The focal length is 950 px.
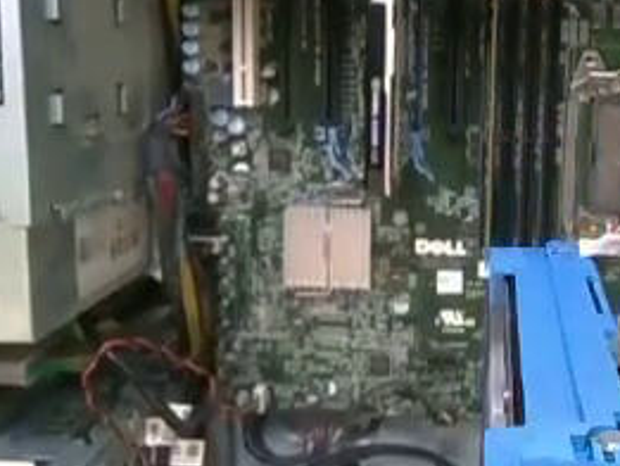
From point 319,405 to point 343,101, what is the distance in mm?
162

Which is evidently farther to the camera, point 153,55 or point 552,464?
point 153,55

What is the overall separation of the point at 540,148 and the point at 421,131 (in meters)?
0.061

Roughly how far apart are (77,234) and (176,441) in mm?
134

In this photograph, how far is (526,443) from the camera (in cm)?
12.7

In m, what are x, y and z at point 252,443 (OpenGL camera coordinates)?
(-0.029, -0.115, -0.529)

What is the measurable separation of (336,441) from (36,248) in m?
0.218

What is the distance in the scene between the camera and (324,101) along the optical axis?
0.481 m

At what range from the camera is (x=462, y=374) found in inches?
19.64

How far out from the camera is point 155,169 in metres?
0.428

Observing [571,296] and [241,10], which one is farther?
[241,10]

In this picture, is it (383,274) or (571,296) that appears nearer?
(571,296)

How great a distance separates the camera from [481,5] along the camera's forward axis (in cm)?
45.9

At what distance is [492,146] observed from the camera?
18.51 inches

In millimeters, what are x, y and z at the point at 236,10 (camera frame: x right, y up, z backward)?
(-34, 108, -473)

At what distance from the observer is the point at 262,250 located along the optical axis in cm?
50.2

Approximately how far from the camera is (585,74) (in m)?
0.456

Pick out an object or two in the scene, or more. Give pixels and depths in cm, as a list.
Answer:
- motherboard [440,124]: 47.4 cm
